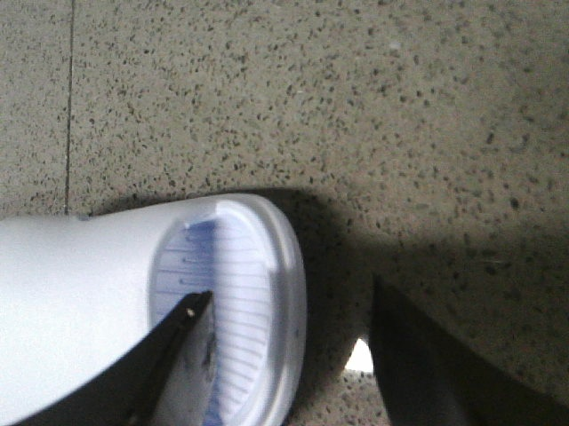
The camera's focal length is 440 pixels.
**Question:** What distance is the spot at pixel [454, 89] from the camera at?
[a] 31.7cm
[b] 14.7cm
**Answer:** [b] 14.7cm

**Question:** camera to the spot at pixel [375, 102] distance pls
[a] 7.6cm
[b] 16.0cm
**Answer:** [b] 16.0cm

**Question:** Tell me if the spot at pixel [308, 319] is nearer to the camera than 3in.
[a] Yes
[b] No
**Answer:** [b] No

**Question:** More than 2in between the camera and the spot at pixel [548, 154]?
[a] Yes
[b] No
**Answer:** [a] Yes

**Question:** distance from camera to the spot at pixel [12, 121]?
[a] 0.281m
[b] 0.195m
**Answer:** [a] 0.281m

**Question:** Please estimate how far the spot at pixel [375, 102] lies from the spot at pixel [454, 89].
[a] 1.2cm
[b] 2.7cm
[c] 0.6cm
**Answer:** [b] 2.7cm

